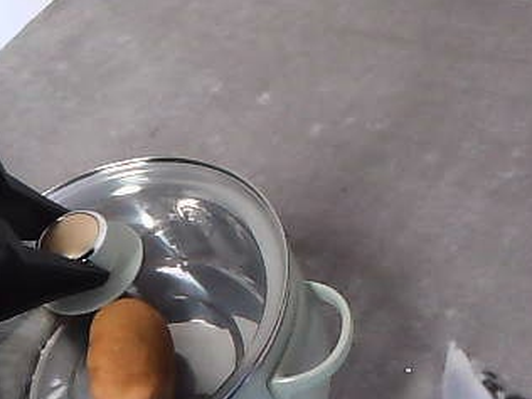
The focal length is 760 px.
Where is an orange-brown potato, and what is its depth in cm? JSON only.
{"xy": [132, 352], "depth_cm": 48.0}
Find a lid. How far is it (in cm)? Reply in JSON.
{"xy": [12, 386], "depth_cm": 52.8}
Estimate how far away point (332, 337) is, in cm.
56.5
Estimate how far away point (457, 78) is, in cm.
70.7
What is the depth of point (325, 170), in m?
0.69
